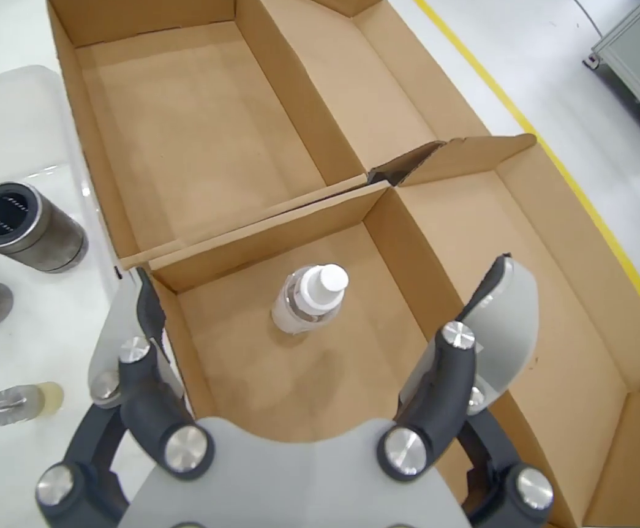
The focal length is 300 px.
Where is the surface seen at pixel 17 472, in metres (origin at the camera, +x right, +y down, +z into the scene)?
(-0.227, 0.158, 0.198)

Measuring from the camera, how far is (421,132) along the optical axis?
37.6 centimetres

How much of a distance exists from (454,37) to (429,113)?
5.230 ft

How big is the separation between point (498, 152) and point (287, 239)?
0.260 m

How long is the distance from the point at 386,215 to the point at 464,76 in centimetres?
157.9

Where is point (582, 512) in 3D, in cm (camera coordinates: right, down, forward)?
(20.9, 19.8, 21.8)

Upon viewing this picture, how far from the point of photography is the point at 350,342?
0.918 feet

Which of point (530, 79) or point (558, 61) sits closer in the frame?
point (530, 79)

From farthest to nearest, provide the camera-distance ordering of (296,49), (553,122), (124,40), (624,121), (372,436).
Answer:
(624,121) → (553,122) → (124,40) → (296,49) → (372,436)

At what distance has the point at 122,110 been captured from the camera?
0.292 m

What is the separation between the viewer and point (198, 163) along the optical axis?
0.295m

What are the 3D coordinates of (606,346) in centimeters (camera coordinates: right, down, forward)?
(33.4, 9.7, 33.1)

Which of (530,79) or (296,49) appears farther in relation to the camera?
(530,79)

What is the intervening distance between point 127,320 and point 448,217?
0.269m

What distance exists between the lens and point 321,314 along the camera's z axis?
177mm

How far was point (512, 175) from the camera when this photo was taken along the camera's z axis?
36.2 cm

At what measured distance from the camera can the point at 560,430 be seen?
0.240 m

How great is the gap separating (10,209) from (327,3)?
0.460m

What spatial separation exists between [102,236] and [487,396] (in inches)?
8.19

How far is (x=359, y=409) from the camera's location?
26.5cm

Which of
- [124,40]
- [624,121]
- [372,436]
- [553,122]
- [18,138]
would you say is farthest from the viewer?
[624,121]

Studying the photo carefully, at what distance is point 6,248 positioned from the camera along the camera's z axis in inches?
7.12

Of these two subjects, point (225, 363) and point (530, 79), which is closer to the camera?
point (225, 363)
